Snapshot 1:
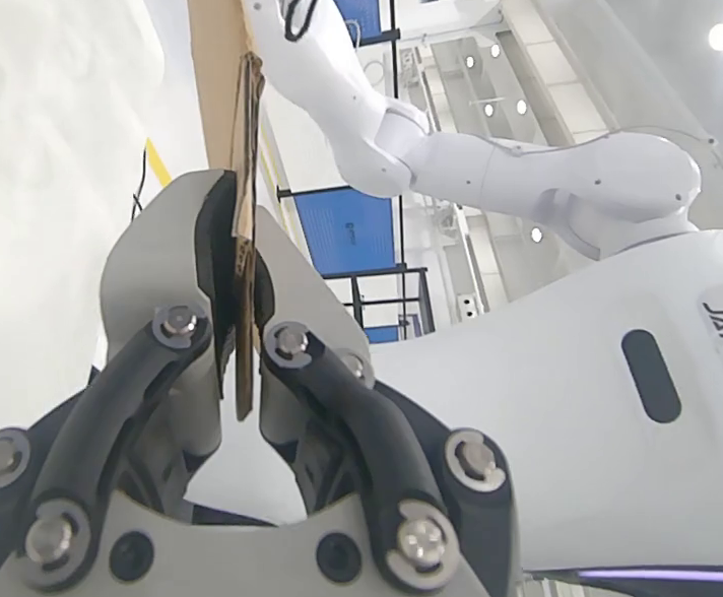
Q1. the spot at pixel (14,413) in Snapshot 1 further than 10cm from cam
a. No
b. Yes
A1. b

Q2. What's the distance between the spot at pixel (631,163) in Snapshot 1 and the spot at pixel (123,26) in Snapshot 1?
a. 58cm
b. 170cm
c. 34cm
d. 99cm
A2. a

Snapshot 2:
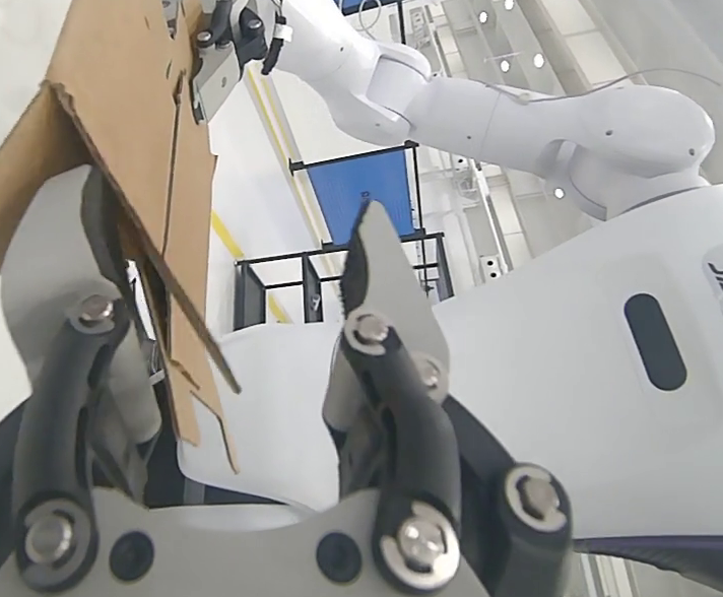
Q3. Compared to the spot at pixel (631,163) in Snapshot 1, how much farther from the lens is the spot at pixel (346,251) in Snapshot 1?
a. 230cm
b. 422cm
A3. b

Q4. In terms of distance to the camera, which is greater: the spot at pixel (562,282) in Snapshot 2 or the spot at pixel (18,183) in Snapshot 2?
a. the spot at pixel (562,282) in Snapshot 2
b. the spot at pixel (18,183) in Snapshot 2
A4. a

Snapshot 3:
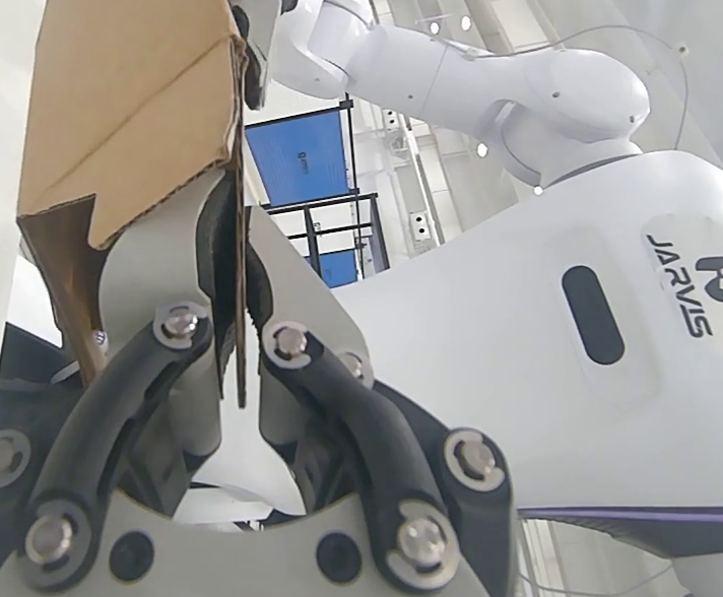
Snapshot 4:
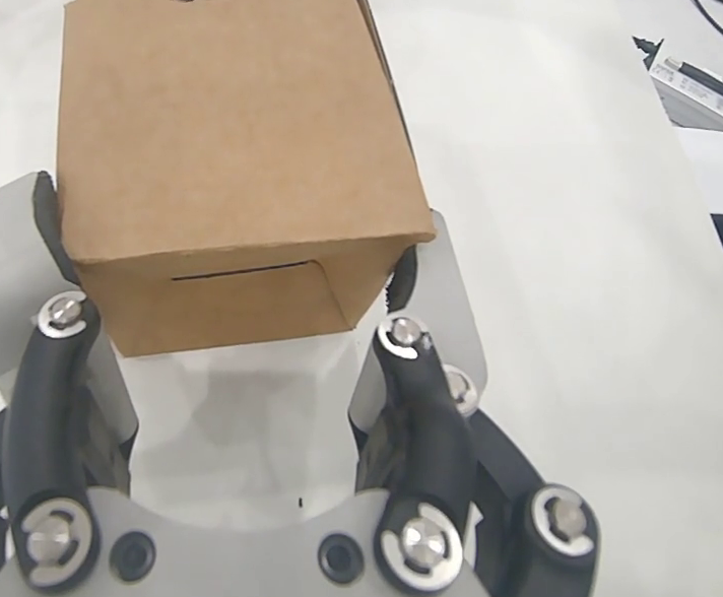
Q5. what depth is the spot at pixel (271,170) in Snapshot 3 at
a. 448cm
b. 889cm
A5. a

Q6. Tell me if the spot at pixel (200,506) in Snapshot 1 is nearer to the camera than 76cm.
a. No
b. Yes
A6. b

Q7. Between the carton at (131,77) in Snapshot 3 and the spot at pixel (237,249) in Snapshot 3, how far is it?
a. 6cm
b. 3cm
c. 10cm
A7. a

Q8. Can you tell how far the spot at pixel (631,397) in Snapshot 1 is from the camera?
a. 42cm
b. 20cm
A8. a

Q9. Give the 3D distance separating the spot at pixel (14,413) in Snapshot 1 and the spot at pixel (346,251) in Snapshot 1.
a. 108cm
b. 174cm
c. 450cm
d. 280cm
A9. c

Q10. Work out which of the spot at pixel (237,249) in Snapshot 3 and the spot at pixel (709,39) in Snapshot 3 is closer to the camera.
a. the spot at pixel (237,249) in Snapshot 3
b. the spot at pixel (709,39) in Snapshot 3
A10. a

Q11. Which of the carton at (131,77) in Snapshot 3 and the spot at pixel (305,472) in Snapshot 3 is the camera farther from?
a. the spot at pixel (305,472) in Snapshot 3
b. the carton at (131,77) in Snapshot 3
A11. b

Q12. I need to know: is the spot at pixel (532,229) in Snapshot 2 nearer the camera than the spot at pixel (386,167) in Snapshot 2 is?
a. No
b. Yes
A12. a

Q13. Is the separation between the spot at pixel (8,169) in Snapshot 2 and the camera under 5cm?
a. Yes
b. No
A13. b

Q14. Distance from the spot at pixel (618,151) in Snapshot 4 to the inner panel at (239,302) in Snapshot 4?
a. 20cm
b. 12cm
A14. a

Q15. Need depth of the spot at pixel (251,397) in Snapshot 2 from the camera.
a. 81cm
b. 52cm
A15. b

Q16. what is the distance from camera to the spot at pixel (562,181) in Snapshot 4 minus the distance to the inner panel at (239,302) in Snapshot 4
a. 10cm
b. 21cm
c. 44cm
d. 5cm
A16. a

